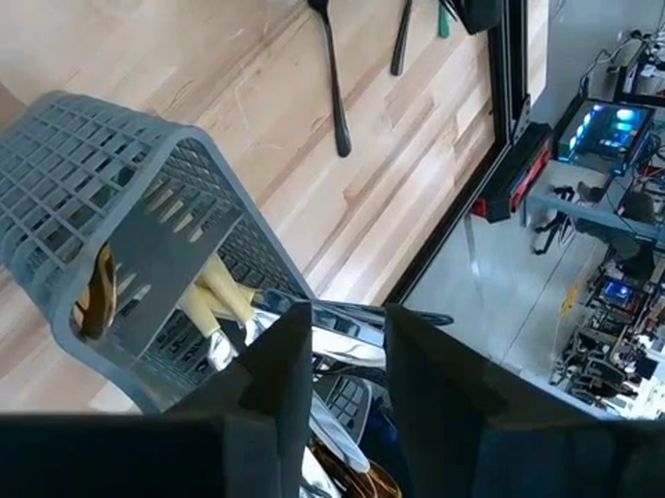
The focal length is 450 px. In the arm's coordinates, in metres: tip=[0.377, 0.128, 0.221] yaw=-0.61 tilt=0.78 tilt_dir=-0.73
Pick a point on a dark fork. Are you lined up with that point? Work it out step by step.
Dark fork: pixel (335, 96)
Going straight down, the gripper lands at: (43, 153)
Error right in the picture ≈ 0.257 m
Error up in the picture ≈ 0.010 m
Picture right, in the arm's axes = (cos(yaw), sin(yaw)) = (cos(-0.61), sin(-0.61)) = (0.820, -0.573)
Picture up, in the arm's axes = (-sin(yaw), cos(yaw)) = (0.573, 0.820)
Move = error right * picture right + error up * picture up = 0.257 * (0.820, -0.573) + 0.010 * (0.573, 0.820) = (0.216, -0.139) m
Target = tip + move = (0.377, 0.128) + (0.216, -0.139) = (0.593, -0.011) m
Distance to move = sqrt(0.216^2 + (-0.139)^2) = 0.257 m
Lined up (within 0.02 m)? 0.257 >= 0.02, so no
